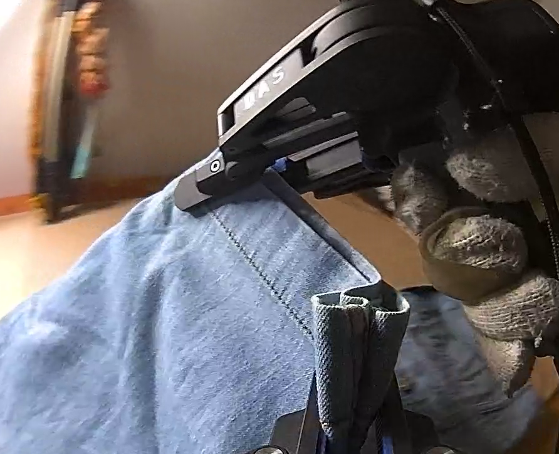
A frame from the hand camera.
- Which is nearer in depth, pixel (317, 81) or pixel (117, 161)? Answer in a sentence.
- Looking at pixel (317, 81) and pixel (117, 161), what sits nearer the lens is pixel (317, 81).
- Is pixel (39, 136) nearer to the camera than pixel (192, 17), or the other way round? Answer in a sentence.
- Pixel (192, 17) and pixel (39, 136) differ in depth, and the closer of them is pixel (39, 136).
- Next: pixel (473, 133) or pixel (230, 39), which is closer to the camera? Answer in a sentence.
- Between pixel (473, 133) and pixel (230, 39), the one that comes first in depth is pixel (473, 133).
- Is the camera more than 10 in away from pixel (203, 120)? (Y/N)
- Y.
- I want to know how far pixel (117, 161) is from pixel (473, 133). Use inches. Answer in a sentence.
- The estimated distance from pixel (473, 133) to pixel (117, 161) is 23.6 in.
